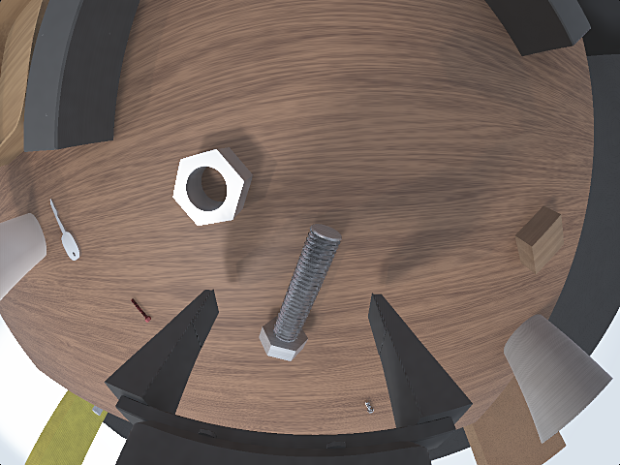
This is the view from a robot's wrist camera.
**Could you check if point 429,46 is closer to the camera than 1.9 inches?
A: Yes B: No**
B

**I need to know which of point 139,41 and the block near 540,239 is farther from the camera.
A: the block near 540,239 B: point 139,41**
A

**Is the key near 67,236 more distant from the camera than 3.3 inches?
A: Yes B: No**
A

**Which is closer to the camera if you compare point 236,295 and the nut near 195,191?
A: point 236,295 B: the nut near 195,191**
B

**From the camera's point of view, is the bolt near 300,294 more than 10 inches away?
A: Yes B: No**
B

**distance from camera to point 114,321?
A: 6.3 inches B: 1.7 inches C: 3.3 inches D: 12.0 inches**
A

